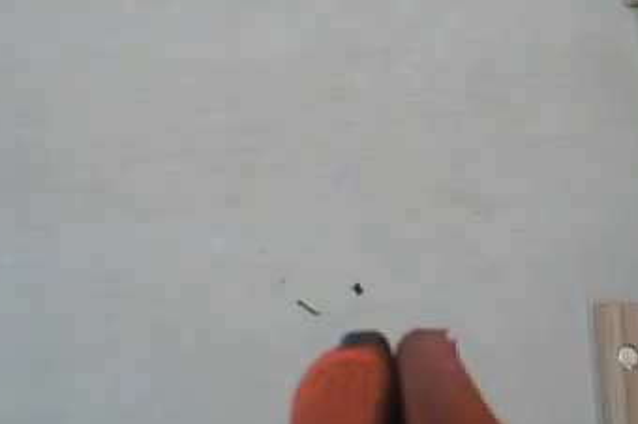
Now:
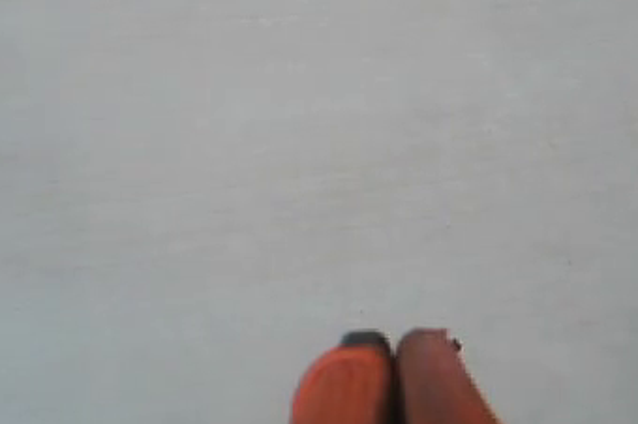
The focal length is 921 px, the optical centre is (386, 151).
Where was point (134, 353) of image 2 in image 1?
[24, 285]
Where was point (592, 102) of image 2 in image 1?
[513, 53]
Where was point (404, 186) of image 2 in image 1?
[317, 128]
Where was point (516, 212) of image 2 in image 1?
[430, 160]
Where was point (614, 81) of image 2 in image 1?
[537, 34]
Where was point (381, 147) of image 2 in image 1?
[296, 87]
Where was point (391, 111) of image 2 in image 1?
[308, 51]
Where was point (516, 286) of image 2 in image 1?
[425, 233]
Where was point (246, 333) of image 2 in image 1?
[145, 269]
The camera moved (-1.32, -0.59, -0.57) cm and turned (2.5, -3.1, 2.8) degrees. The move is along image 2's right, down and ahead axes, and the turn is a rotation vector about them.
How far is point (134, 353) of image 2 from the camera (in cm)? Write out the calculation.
Match in image 1: (24, 285)
Lens distortion: small
With the camera's turn undone = (24, 285) rotated by (-2.5, 3.1, -2.8) degrees = (86, 339)
Disparity in x = 86 - 134 = -48 px
Pixels from centre = 86 - 386 = -300 px
Depth = (focal length * move right - pixels from centre * move ahead) / disparity = (921 * (-1.32) - (-300) * (-0.57)) / (-48) = (-1215.72 - 171) / (-48) = -1386.72 / (-48) = 28.9 cm
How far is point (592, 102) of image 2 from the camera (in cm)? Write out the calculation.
Match in image 1: (513, 53)
Lens distortion: small
With the camera's turn undone = (513, 53) rotated by (-2.5, 3.1, -2.8) degrees = (560, 85)
Disparity in x = 560 - 592 = -32 px
Pixels from centre = 560 - 386 = 174 px
Depth = (focal length * move right - pixels from centre * move ahead) / disparity = (921 * (-1.32) - 174 * (-0.57)) / (-32) = (-1215.72 - (-99.18)) / (-32) = -1116.54 / (-32) = 34.9 cm
